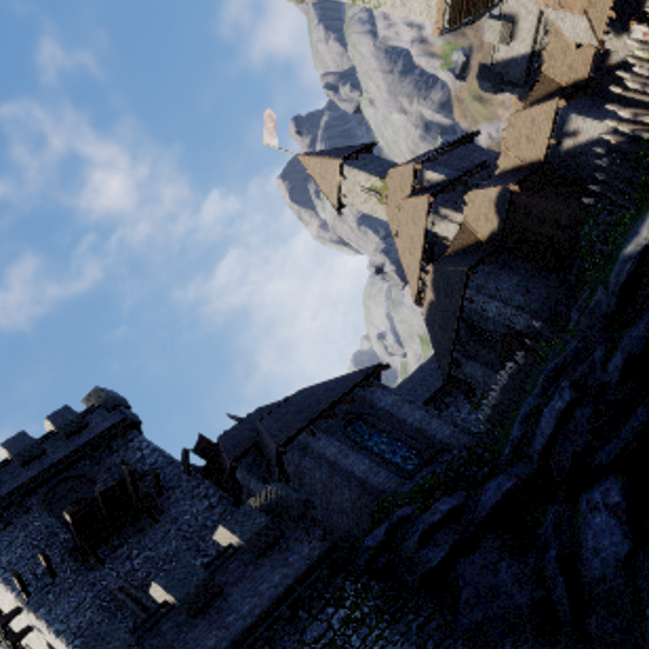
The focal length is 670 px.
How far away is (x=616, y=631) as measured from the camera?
1935 cm

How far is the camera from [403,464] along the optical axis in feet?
88.5

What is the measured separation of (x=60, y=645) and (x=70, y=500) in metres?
7.55

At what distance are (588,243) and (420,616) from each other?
1820 centimetres

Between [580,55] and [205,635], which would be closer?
[205,635]

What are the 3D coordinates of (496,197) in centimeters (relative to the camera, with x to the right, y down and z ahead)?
(826, -578, 3351)

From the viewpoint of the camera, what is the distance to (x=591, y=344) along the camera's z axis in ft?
78.4

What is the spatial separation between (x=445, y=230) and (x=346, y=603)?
24026 mm

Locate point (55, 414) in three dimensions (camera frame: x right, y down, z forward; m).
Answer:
(-13.97, 4.93, 35.32)

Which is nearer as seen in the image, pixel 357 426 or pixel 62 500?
pixel 357 426

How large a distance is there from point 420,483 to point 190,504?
12.5 metres

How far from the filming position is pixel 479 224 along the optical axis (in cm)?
3541

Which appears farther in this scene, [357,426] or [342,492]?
[357,426]

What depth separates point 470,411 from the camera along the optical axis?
47351 mm

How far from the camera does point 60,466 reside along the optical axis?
33075 mm

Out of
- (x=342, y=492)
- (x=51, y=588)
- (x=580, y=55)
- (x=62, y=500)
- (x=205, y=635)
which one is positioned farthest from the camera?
(x=580, y=55)

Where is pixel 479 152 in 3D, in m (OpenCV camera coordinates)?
(9.99, -10.54, 45.41)

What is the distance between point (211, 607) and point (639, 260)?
1847 centimetres

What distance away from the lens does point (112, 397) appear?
36651 mm

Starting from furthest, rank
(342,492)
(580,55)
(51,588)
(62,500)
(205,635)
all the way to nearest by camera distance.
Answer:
(580,55) → (62,500) → (51,588) → (342,492) → (205,635)

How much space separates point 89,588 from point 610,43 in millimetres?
32000

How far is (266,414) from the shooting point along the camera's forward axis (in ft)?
103

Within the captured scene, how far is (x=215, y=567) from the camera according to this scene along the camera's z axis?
22.0 meters
